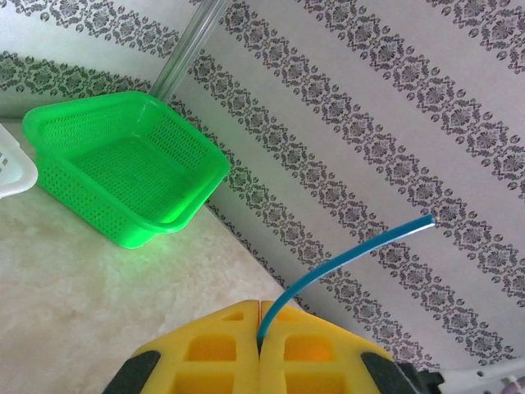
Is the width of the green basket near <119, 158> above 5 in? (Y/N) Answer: Y
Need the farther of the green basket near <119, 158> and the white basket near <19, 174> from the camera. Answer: the green basket
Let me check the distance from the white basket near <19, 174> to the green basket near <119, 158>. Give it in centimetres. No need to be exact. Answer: 31 cm
